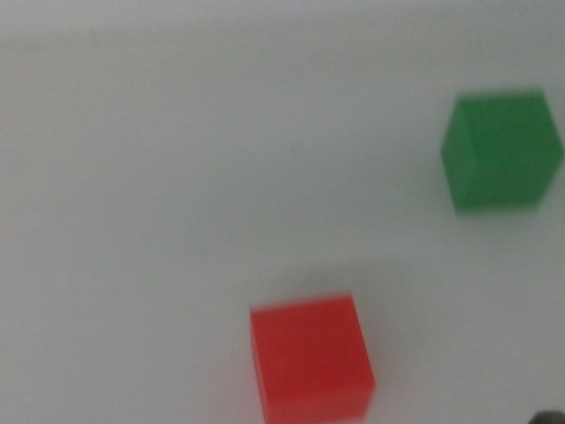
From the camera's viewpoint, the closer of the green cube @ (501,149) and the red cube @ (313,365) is the red cube.
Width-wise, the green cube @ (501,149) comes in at 7 cm.
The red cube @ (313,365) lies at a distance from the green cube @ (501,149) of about 17 cm.
